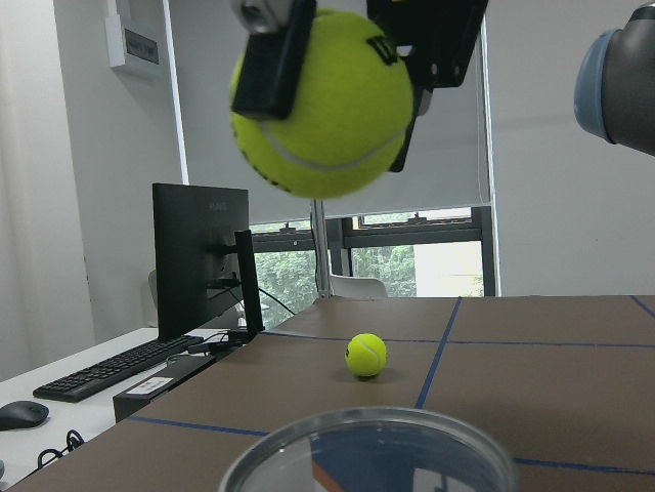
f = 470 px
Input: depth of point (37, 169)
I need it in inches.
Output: 82.6 in
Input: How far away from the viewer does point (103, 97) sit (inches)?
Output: 88.0 in
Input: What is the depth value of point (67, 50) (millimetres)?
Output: 2059 mm
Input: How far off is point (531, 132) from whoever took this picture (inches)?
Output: 87.7 in
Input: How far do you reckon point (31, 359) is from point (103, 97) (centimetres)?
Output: 126.9 cm
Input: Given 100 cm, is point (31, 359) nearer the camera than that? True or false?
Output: False
